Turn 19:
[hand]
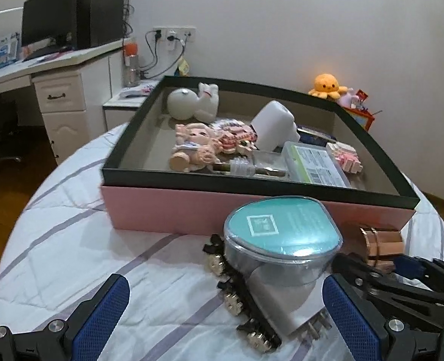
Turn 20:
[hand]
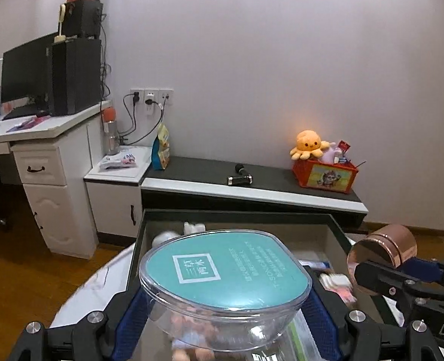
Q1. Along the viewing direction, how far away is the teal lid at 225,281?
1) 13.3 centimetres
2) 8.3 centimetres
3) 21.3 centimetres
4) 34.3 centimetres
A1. 2) 8.3 centimetres

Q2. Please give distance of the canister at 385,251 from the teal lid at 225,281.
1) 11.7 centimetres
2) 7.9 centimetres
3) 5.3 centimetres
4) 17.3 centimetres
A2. 1) 11.7 centimetres

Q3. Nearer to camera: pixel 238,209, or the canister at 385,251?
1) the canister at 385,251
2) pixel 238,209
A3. 1) the canister at 385,251

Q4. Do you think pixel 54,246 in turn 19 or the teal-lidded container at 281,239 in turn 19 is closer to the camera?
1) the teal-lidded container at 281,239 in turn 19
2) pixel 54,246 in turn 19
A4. 1) the teal-lidded container at 281,239 in turn 19

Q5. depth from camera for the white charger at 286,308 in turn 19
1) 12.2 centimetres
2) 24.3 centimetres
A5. 1) 12.2 centimetres

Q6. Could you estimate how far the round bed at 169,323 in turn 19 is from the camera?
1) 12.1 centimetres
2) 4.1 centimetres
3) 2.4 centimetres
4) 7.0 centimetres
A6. 1) 12.1 centimetres

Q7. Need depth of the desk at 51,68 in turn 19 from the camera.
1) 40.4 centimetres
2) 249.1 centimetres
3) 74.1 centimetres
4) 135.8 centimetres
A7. 3) 74.1 centimetres

